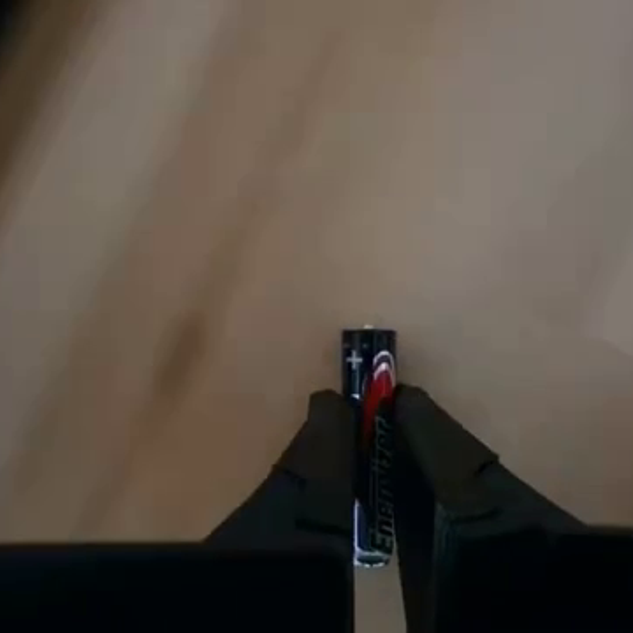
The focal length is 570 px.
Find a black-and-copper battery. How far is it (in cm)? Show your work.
Pixel: (370, 341)
Edges: (368, 327), (368, 565)
Apparent span = 565 - 327 = 238 px
Real span ≈ 4.0 cm
Depth = focal length · real span / apparent span = 570 · 4.0 / 238 = 9.6 cm
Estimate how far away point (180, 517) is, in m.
0.108
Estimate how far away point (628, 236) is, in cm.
10.4
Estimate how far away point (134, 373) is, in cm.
10.9
